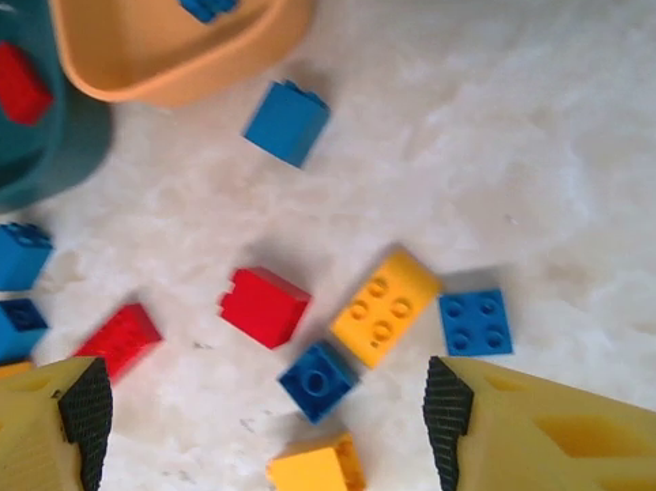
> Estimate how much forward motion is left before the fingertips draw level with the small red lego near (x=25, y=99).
Approximately 32.6 centimeters.
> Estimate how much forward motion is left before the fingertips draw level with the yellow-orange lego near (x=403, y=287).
Approximately 16.2 centimeters.
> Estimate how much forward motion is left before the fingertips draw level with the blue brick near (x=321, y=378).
Approximately 14.8 centimeters.
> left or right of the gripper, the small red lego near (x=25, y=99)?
Left.
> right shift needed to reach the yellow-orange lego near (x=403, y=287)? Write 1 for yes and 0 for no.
1
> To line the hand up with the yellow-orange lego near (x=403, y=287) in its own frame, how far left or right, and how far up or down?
Right: 7.3 centimeters; down: 10.2 centimeters.
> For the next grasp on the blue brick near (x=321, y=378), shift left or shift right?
Right.
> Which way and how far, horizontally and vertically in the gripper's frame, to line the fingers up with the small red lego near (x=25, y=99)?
Left: 18.3 centimeters; down: 4.9 centimeters.
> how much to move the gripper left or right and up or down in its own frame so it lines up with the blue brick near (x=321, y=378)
Right: 3.1 centimeters; down: 15.3 centimeters.
